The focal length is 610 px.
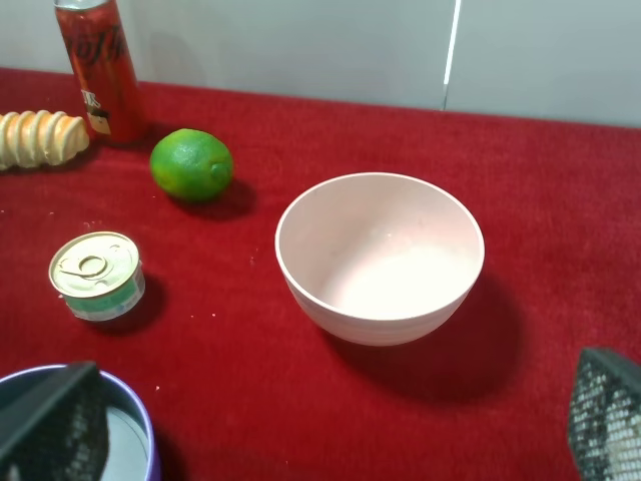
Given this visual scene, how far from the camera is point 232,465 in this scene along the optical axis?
391mm

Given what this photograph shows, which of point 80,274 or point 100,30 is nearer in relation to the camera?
point 80,274

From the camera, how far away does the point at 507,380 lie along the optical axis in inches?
17.03

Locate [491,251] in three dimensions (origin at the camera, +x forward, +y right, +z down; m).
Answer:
(0.523, 0.144, 0.008)

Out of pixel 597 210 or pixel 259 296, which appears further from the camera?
pixel 597 210

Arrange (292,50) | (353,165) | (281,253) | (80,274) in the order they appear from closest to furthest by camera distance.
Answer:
(281,253)
(80,274)
(353,165)
(292,50)

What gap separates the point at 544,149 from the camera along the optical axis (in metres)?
0.624

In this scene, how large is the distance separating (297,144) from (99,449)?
0.538 meters

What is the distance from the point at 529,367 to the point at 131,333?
295 mm

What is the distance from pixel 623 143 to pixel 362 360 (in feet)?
1.255

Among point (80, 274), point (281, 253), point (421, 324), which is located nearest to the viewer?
point (421, 324)

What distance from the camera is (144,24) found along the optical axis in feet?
2.251

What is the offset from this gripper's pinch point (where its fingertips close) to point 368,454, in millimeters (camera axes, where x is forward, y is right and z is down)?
(274, 27, 107)

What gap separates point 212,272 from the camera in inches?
20.02

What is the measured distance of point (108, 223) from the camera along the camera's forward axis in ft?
1.807

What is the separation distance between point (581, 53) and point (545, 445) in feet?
1.342

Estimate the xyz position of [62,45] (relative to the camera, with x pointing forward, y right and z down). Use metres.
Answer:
(0.721, -0.304, -0.230)

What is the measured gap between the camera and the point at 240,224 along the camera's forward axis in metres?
0.550

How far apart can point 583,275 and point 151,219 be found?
37.5cm

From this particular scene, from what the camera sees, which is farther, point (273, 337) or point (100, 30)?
point (100, 30)

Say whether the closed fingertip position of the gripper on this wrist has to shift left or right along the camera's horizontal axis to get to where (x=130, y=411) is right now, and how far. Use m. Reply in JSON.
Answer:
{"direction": "left", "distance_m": 0.128}

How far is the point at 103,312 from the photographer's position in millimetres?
464

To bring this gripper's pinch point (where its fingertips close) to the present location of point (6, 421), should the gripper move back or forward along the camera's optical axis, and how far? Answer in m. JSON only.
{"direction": "back", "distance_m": 0.028}

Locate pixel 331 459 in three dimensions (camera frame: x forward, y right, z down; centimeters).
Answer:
(39.2, 0.5, 13.9)

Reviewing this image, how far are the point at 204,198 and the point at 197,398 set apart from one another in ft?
0.648

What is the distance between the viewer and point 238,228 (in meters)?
0.545

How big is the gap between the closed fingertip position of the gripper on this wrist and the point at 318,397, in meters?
0.314
